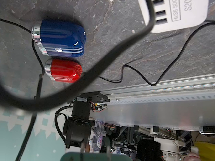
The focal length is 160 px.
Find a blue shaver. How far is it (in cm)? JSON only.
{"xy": [61, 37], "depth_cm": 20.9}
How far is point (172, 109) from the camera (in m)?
0.501
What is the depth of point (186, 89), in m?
0.351
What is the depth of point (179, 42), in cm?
21.9
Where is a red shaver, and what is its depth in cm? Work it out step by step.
Pixel: (64, 69)
Opposite edges: (45, 69), (82, 71)
Size in pixels = sqrt((82 - 45)^2 + (71 - 69)^2) = 37 px
True size ≈ 7.3 cm
Depth = focal length * true size / size in pixels = 160 * 7.3 / 37 = 31.6 cm
